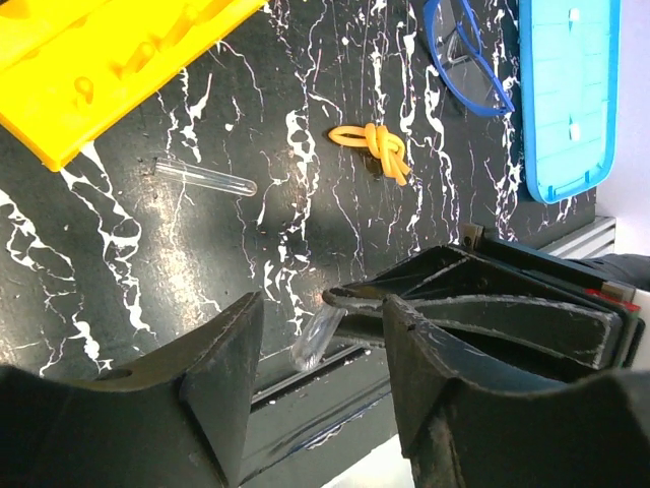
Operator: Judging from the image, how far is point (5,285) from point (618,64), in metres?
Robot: Roughly 0.80 metres.
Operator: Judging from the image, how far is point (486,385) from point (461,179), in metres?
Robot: Roughly 0.44 metres.
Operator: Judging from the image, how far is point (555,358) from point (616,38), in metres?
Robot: Roughly 0.65 metres.
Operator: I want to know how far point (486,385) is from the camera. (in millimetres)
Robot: About 62 millimetres.
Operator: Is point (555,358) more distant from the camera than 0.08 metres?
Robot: Yes.
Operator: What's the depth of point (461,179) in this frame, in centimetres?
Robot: Maybe 46 centimetres.
